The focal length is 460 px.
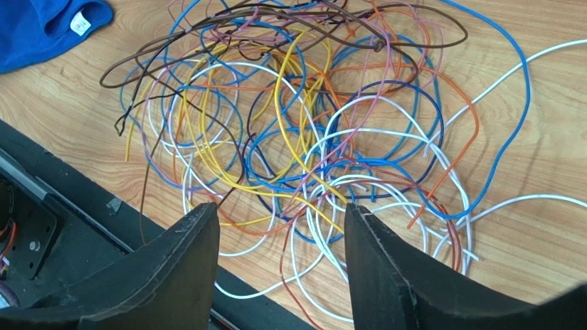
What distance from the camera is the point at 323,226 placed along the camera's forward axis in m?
0.323

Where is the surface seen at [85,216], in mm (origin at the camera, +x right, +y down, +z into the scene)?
(-209, 52, 454)

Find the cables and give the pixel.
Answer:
(312, 123)

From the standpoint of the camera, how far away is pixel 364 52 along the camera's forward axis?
336 millimetres

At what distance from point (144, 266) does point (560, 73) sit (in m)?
0.270

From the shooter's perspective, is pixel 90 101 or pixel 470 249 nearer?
pixel 470 249

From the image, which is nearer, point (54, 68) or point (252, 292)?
point (252, 292)

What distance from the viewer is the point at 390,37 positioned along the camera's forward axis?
1.080 feet

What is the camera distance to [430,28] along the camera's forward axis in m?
0.318

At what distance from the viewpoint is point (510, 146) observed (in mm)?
276

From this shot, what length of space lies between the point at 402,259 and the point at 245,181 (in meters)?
0.273

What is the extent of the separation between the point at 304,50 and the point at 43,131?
354mm

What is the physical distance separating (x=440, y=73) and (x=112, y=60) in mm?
346

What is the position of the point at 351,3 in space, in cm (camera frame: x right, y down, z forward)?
(4.4, -12.4, 35.4)

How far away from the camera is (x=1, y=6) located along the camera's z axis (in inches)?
23.29

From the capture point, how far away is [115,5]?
0.507 meters

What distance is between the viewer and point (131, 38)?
47.8 centimetres

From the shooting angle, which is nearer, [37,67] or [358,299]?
[358,299]
